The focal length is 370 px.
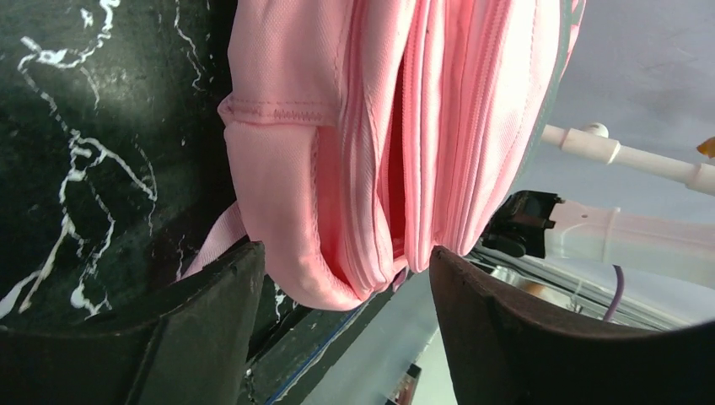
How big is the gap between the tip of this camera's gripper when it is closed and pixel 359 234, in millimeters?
11

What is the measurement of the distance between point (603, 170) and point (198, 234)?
75.2 cm

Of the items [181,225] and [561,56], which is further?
[561,56]

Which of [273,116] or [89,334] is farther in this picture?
[273,116]

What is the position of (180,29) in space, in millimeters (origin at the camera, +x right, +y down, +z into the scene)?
(-64, -66, 136)

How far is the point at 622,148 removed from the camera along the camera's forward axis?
0.474m

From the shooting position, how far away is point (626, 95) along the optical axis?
0.608m

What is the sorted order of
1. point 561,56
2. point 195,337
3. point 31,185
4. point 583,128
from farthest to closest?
point 583,128 > point 561,56 > point 31,185 > point 195,337

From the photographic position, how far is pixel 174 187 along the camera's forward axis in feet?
0.523

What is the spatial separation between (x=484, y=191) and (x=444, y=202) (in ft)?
0.081

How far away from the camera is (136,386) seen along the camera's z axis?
0.061 metres

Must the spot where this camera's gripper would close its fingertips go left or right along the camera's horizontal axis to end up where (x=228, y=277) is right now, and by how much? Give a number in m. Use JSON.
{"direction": "left", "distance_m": 0.033}

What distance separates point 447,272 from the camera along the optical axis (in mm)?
120

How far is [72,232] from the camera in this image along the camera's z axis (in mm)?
131

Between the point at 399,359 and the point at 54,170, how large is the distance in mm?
692

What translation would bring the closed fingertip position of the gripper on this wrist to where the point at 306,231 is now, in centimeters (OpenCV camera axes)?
(-1.7, -0.7, 0.7)

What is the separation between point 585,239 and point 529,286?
0.484 meters

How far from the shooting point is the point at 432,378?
3.354ft

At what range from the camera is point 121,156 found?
13.6 cm

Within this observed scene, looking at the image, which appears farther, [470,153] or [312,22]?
[470,153]

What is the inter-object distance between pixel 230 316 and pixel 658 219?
0.472 meters

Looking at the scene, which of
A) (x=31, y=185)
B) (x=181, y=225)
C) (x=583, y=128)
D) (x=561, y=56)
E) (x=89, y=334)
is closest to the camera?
(x=89, y=334)

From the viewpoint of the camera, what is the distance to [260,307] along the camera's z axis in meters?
0.250

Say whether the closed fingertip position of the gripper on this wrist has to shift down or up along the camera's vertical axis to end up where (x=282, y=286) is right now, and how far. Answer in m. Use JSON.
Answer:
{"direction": "down", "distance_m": 0.024}

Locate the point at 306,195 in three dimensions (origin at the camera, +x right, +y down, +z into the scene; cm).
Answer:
(-1.8, -0.4, 14.8)

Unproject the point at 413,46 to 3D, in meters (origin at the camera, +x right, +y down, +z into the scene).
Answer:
(0.023, -0.059, 0.136)

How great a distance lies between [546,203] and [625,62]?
12.83 inches
